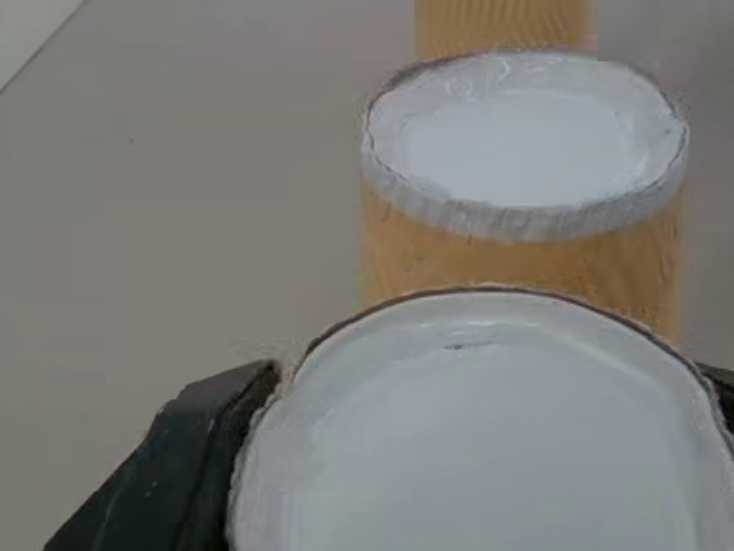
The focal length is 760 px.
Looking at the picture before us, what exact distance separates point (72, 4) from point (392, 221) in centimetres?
37.0

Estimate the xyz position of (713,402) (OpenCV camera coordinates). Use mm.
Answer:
(33, 12, 69)

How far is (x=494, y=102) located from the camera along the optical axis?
0.127 metres

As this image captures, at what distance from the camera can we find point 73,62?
36.2 cm

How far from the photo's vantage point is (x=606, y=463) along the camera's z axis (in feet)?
0.221

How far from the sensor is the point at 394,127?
0.124m

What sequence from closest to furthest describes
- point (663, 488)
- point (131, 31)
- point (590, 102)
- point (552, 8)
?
point (663, 488) < point (590, 102) < point (552, 8) < point (131, 31)

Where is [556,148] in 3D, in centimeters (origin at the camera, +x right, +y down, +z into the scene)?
(2.8, -1.9, 11.4)

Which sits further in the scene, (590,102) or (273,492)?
(590,102)

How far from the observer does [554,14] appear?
25.3 centimetres

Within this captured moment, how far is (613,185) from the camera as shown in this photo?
10.4cm

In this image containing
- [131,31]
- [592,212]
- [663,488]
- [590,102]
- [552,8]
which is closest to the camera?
[663,488]

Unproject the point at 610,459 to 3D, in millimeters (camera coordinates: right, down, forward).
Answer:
(22, 17, 67)

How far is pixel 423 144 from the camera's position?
0.119 m

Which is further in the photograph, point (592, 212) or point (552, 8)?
point (552, 8)

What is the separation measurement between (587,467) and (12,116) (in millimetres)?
319

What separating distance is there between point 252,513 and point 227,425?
0.042 feet

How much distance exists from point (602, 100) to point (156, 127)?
218 mm

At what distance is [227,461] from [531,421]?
0.098 ft

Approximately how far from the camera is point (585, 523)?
6.3 cm

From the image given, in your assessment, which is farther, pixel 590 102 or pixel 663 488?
pixel 590 102

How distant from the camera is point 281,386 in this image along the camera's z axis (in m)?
0.085

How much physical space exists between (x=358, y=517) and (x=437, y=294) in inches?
1.21
